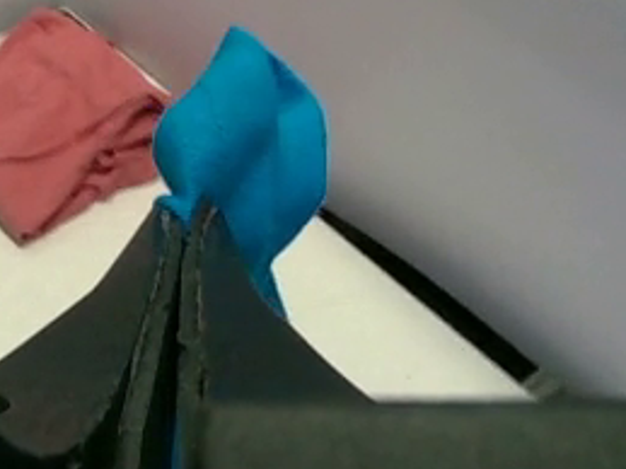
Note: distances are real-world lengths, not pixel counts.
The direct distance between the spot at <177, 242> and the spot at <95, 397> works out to 0.050 m.
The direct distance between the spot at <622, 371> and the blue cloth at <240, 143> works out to 0.662 m.
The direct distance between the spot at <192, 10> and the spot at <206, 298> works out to 0.889 m.
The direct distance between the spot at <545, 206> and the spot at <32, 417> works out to 0.684 m.
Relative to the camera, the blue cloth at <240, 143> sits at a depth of 0.148 m.
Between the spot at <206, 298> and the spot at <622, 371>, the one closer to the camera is the spot at <206, 298>.
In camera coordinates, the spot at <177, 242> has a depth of 0.123 m.
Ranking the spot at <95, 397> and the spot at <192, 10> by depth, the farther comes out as the spot at <192, 10>.
